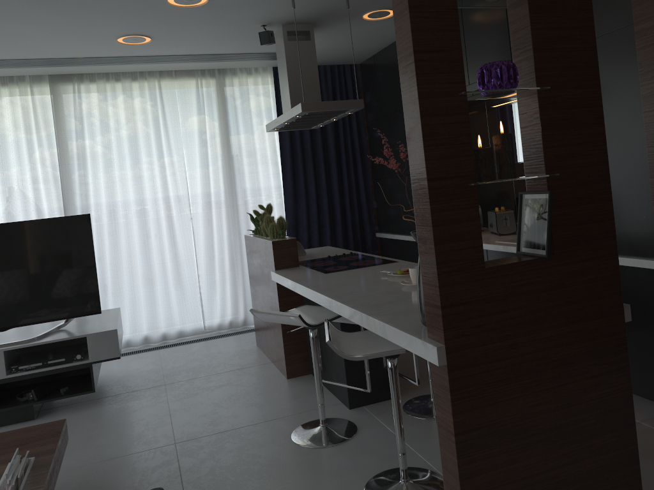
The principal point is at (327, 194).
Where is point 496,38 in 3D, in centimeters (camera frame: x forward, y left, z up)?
(376, -113, 104)

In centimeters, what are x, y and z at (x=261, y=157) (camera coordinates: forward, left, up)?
(570, 66, 37)

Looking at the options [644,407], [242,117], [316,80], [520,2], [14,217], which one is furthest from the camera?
[242,117]

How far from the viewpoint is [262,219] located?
14.3ft

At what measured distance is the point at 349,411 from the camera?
10.6 ft

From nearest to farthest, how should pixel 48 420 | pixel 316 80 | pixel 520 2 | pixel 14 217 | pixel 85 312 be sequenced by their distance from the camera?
pixel 520 2 → pixel 48 420 → pixel 85 312 → pixel 316 80 → pixel 14 217

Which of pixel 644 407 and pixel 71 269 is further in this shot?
pixel 71 269

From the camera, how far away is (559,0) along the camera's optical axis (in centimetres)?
194

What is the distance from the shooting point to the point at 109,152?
5.18 m

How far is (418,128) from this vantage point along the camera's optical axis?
1777 mm

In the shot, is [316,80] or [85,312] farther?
[316,80]

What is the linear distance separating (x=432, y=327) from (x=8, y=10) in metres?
3.13

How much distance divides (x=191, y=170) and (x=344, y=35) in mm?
1952

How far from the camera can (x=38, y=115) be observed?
5.06 metres

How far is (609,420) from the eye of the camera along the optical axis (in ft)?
6.45

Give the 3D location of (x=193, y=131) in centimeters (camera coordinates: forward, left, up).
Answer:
(547, 130, 61)

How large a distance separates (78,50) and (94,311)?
199 cm

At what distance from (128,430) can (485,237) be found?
9.54 feet

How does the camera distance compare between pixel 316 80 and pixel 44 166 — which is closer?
pixel 316 80

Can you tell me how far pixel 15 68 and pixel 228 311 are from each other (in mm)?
2859

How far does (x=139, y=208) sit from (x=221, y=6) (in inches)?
91.1

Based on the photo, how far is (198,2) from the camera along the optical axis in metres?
3.57

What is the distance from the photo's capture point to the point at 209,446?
117 inches
